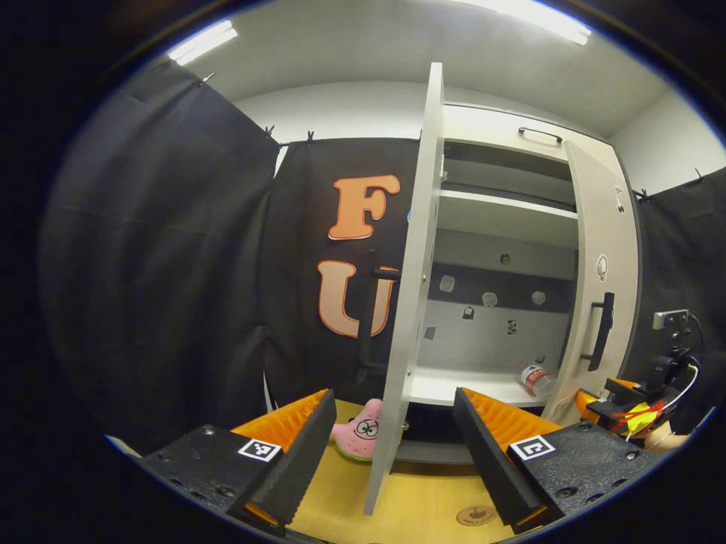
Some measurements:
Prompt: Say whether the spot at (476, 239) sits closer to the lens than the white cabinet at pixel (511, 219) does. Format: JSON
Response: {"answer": false}

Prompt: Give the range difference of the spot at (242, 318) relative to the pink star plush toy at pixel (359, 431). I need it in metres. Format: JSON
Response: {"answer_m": 0.307}

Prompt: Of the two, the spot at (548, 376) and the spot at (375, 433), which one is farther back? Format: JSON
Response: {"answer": "spot at (375, 433)"}

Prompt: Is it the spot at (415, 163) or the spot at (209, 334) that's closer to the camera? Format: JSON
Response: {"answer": "spot at (209, 334)"}

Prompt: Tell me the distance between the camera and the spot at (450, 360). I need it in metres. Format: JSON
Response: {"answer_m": 0.665}

